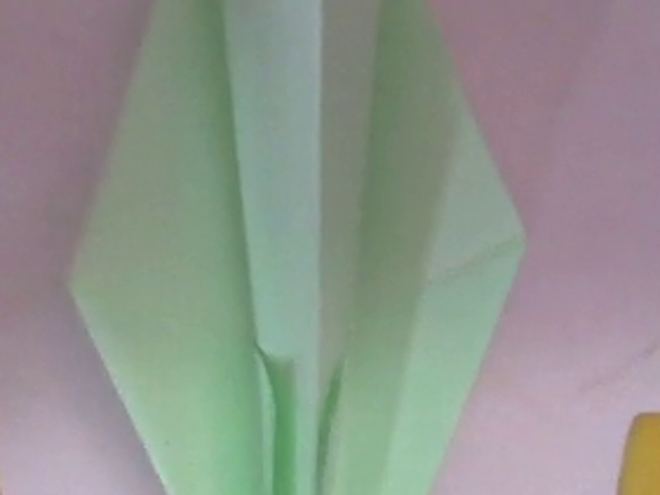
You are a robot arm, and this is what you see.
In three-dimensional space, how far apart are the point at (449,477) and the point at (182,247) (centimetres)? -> 9.3 centimetres.
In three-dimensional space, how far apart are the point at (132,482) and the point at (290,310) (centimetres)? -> 5.8 centimetres.
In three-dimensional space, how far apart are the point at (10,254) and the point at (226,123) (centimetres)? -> 6.5 centimetres.
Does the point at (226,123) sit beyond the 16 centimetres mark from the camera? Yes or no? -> Yes.
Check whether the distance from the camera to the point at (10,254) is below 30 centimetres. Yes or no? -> Yes.
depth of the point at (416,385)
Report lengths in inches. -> 10.0 inches.
